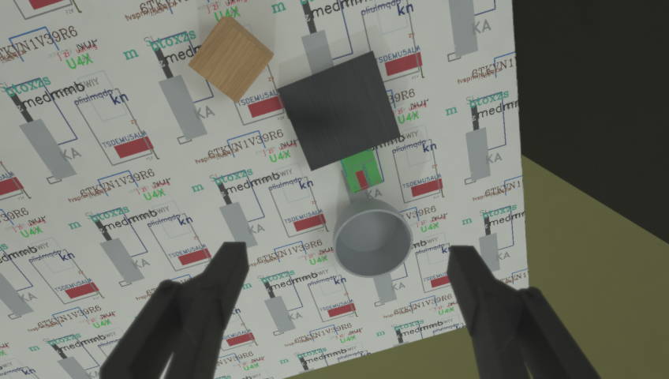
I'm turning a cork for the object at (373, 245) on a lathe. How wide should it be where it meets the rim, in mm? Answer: 98
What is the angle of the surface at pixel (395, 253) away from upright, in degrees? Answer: 9
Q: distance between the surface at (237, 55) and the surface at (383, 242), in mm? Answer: 313
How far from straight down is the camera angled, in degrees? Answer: 26
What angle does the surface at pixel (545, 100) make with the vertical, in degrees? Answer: 0
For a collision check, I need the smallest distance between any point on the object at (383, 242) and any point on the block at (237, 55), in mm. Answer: 187
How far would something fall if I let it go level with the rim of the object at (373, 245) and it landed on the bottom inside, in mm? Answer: 46
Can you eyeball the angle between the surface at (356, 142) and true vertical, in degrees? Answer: 81
